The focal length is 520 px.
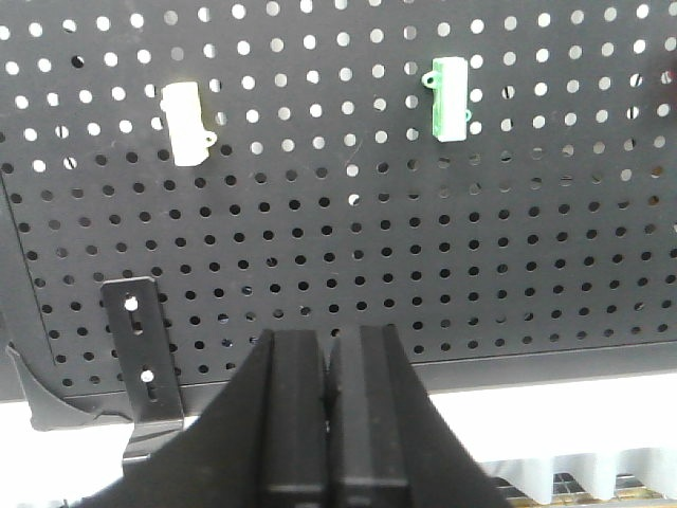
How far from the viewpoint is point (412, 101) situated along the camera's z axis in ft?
0.86

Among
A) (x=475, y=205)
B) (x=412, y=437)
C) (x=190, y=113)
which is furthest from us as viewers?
(x=475, y=205)

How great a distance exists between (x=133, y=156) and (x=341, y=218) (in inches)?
4.37

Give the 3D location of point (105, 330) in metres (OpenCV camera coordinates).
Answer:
(-0.125, 0.055, 0.294)

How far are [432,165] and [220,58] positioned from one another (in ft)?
0.38

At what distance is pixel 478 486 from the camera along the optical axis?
65 mm

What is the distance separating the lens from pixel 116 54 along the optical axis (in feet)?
0.82

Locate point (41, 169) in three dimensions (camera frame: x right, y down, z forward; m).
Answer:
(-0.145, -0.031, 0.266)

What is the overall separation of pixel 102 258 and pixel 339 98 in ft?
0.50

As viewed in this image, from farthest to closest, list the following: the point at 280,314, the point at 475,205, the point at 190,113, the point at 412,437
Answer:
the point at 280,314, the point at 475,205, the point at 190,113, the point at 412,437

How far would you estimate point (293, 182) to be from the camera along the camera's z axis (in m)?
0.27

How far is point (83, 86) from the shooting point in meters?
0.25

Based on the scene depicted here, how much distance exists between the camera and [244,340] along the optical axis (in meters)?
0.30

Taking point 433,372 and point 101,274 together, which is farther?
point 433,372

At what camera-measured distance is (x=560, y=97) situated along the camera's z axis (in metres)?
0.26

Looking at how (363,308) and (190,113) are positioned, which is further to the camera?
(363,308)

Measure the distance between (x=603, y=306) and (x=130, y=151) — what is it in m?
0.27

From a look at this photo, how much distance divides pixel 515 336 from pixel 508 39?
0.529ft

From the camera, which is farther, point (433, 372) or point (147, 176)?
point (433, 372)

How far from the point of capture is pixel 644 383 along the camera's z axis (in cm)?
30.9

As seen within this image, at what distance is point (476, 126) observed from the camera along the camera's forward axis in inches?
10.40

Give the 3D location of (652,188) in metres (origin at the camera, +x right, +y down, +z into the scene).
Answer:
(0.170, -0.023, 0.277)

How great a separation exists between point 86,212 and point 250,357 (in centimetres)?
20.9
